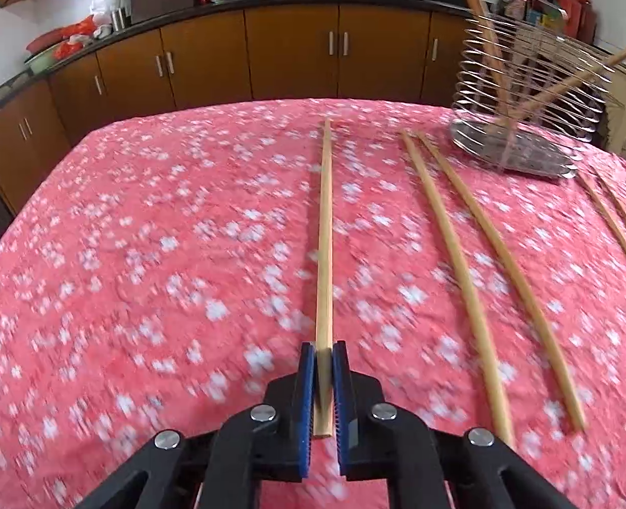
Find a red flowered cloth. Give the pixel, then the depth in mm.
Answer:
(134, 259), 171 mm

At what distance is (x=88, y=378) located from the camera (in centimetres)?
11.8

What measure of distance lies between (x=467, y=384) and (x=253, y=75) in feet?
4.57

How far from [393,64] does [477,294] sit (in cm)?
131.3

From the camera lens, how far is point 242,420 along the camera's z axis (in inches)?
2.77

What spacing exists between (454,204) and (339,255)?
9.5 centimetres

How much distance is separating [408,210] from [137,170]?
23.0 centimetres

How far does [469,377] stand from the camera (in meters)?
0.12

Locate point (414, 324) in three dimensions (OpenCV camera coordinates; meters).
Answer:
(0.047, 0.032, 0.138)

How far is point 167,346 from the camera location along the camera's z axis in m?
0.13

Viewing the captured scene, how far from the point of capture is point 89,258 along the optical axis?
173mm

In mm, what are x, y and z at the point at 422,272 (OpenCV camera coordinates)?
(58, 9, 158)

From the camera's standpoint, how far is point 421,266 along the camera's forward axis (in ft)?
0.53

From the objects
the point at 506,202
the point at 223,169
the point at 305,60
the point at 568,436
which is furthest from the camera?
the point at 305,60

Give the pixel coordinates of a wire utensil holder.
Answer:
[543,157]

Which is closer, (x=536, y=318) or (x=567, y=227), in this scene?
(x=536, y=318)

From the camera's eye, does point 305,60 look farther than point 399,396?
Yes

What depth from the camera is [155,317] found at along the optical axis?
144 mm

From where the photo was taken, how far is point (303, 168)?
22.7 centimetres
